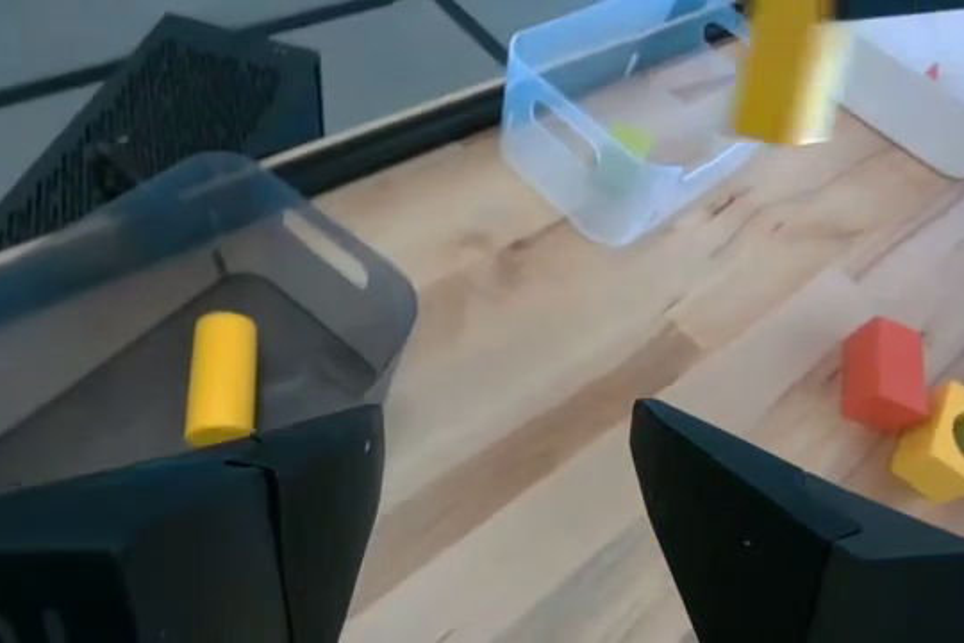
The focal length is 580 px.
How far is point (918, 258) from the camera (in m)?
0.432
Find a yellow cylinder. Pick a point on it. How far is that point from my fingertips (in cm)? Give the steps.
Where the fingertips would meet: at (509, 429), depth ≈ 11.0 cm
Yellow cylinder: at (220, 377), depth ≈ 27.2 cm
Ahead = object depth − fingertip depth = 27.2 − 11.0 = 16.2 cm
Right of the fingertips ≈ -12.1 cm
Down from the fingertips ≈ 0.5 cm
Distance = √(ahead² + right² + down²) = √(16.2² + (-12.1)² + 0.5²) = 20.2 cm
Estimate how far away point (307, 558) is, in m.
0.069
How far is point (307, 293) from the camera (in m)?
0.330
